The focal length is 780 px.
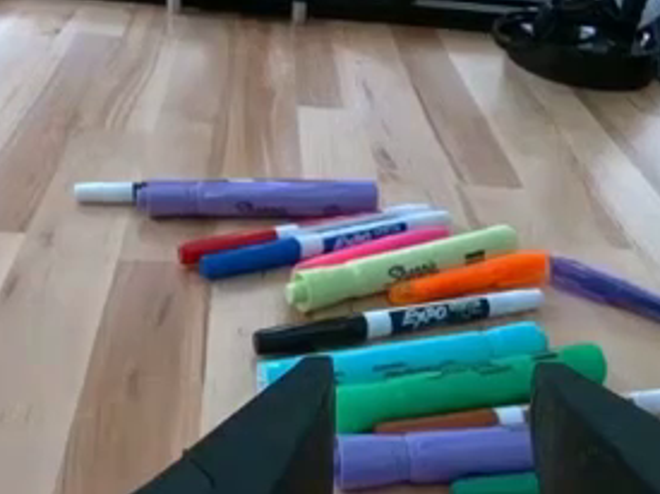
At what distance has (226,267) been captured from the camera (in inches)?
14.32

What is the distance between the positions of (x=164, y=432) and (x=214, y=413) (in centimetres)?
2.0

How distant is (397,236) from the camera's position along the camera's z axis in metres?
0.394

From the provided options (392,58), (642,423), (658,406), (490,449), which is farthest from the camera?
(392,58)

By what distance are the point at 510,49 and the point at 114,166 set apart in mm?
382

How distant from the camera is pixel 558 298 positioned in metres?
0.374

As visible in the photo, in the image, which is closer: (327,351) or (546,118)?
(327,351)

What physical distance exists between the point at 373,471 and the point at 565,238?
0.217 m

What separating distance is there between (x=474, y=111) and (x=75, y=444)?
1.282 ft

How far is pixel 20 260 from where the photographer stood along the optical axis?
1.194 ft

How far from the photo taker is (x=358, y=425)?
282mm

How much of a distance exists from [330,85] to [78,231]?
260 mm

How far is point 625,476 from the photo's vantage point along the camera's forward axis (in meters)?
0.074

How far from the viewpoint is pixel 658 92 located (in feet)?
2.132

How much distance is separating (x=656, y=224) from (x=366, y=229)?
18.2 cm

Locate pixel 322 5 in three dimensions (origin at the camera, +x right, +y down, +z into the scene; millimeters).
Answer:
(-5, -222, 723)

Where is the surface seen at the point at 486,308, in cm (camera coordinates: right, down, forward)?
(7.2, 2.8, 35.2)

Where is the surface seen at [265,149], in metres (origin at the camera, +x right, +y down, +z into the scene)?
(-0.039, -0.060, 0.484)

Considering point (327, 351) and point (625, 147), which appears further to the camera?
point (625, 147)

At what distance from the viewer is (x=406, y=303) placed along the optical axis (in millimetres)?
358

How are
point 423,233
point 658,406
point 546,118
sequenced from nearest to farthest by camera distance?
point 658,406
point 423,233
point 546,118

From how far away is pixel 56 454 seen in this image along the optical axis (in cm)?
27.0

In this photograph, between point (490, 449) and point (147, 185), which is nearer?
point (490, 449)
